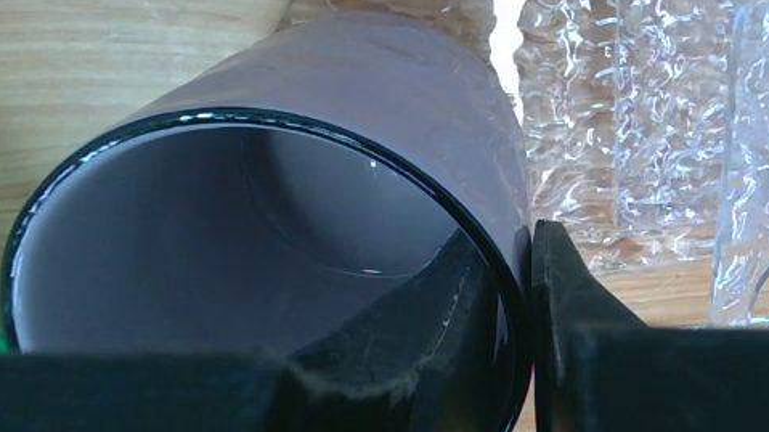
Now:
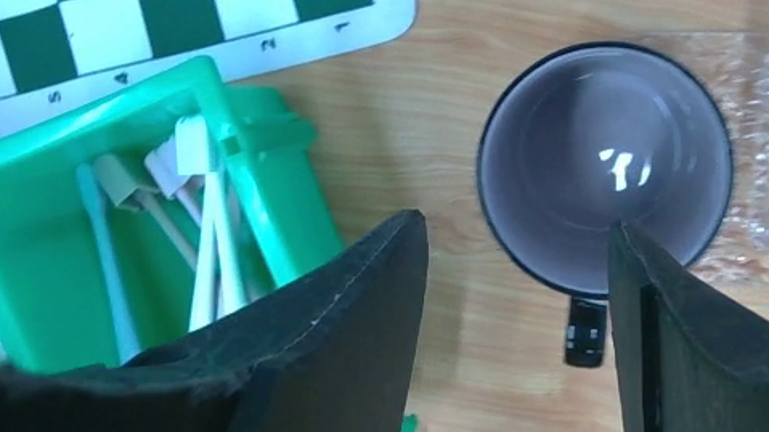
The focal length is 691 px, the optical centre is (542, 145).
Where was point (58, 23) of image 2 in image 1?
out of view
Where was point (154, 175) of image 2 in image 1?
out of view
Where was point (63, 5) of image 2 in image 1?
out of view
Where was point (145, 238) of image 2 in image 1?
out of view
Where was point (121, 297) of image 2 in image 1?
out of view
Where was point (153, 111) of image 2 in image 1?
out of view
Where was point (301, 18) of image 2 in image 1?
out of view
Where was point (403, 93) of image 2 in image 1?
[17, 78]
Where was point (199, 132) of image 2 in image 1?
out of view
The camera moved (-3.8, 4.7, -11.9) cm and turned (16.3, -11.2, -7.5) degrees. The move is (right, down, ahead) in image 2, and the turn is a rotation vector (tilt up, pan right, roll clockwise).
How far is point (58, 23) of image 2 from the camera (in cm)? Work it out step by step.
Same point in image 1: out of view, so can't triangulate
Estimated depth: about 33.0 cm
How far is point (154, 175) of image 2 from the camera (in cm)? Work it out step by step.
Same point in image 1: out of view, so can't triangulate
Estimated depth: about 31.5 cm
